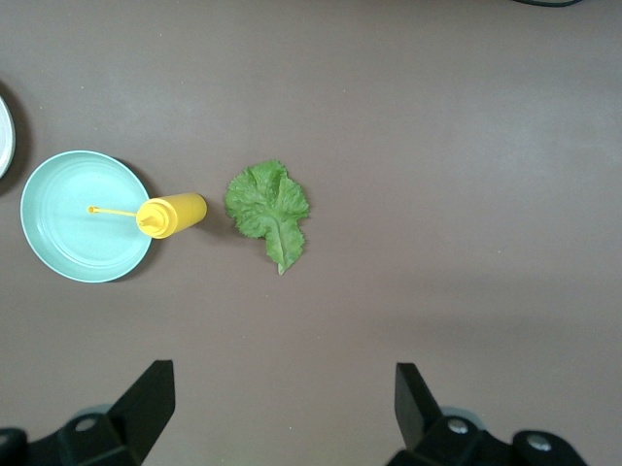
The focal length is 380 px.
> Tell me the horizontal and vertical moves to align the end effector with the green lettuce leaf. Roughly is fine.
52 millimetres left, 56 millimetres up.
